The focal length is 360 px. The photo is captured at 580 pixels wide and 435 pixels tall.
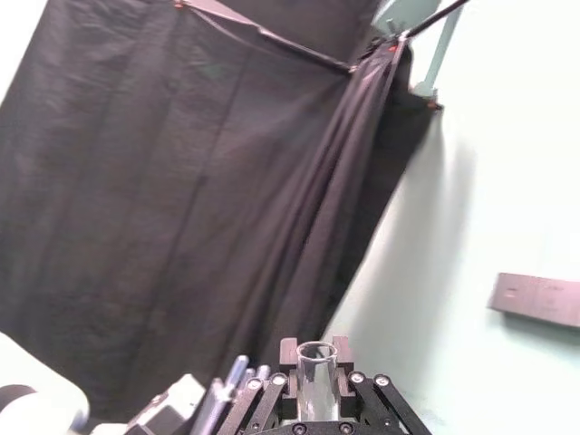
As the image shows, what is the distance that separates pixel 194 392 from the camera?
0.33 meters

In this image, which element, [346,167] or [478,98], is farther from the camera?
[478,98]

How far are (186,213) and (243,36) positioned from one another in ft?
2.41

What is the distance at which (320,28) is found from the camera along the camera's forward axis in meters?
1.52

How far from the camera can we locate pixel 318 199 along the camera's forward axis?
3.835 feet

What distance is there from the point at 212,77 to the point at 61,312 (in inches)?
37.52

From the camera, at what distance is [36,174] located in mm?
1135

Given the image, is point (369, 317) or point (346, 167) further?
point (369, 317)

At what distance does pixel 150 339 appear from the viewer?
3.776 ft

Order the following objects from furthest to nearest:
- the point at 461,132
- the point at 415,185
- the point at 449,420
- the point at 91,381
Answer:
the point at 415,185, the point at 461,132, the point at 91,381, the point at 449,420

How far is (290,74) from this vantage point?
1439 mm

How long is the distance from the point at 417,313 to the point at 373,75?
0.86 meters

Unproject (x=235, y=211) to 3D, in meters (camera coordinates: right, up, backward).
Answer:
(-0.209, 0.041, -1.274)

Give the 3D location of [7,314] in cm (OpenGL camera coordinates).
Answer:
(-85.3, -27.4, -105.4)

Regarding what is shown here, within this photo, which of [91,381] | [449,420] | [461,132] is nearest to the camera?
[449,420]

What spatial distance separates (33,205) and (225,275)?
0.65 m

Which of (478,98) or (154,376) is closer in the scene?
(154,376)

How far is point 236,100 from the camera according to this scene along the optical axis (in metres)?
1.34

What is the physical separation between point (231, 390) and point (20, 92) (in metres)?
1.21

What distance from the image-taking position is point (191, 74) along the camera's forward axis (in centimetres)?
131.1

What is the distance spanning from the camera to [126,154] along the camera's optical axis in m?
1.21

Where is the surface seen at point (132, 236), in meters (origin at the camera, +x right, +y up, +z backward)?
(-0.532, -0.045, -1.175)

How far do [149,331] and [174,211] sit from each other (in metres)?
0.40
